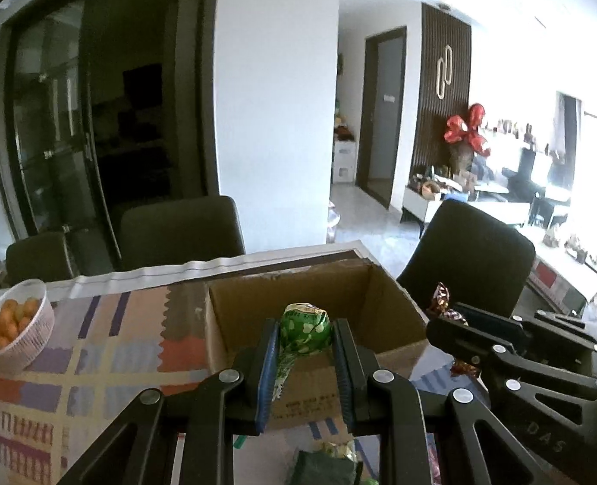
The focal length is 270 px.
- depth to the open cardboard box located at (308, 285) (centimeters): 35
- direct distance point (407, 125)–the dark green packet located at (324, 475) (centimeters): 270
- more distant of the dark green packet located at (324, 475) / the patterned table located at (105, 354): patterned table
